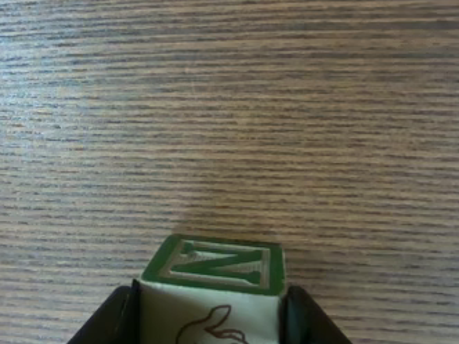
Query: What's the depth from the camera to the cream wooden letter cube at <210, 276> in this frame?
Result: 9.3 cm.
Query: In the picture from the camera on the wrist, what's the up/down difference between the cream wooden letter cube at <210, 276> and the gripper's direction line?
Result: Up: 0.8 cm.
